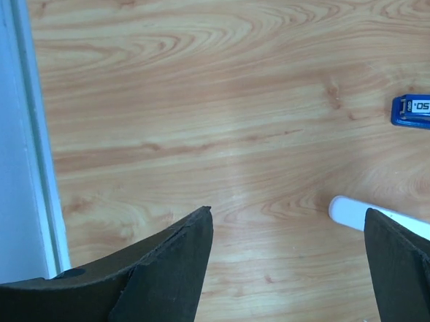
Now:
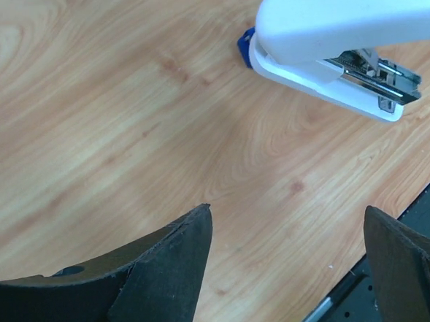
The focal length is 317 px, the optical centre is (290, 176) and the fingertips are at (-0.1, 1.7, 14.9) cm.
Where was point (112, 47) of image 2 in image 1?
[300, 61]
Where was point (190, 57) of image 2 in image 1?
[350, 93]
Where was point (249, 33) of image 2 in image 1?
[407, 97]
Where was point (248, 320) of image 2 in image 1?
[274, 316]
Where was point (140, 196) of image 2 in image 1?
[250, 175]
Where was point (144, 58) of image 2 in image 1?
[317, 79]
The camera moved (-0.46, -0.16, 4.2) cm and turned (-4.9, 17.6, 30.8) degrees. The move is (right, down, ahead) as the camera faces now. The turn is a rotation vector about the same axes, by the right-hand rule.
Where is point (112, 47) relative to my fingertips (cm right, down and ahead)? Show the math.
Same point in image 1: (300, 61)
Lens distortion: small, but there's too little parallax to triangulate reliably
Depth ~ 28.2 cm
Right of the camera ~ -16.1 cm
Down from the camera ~ -11.6 cm
Offset = (right, down, depth) - fingertips = (-16.1, -11.6, 28.2) - (-0.1, 1.7, 14.9) = (-16.0, -13.3, 13.3) cm
Between the fingers? no
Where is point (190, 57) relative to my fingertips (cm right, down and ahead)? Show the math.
Same point in image 1: (350, 93)
Lens distortion: small
Without the rotation = (350, 93) rotated by (4.9, -17.6, -30.8) degrees = (196, 70)
Disparity in y = 70 - 57 = 13 px
Pixels from centre = 70 - 176 = -106 px
Depth = (focal length * move down - pixels from centre * move ahead) / disparity = (317 * (-0.16) - (-106) * 4.2) / 13 = (-50.72 - (-445.2)) / 13 = 394.48 / 13 = 30.3 cm
Right of the camera ~ -9.7 cm
Down from the camera ~ -11.5 cm
Offset = (right, down, depth) - fingertips = (-9.7, -11.5, 30.3) - (-0.1, 1.7, 14.9) = (-9.6, -13.2, 15.4) cm
Between the fingers? no
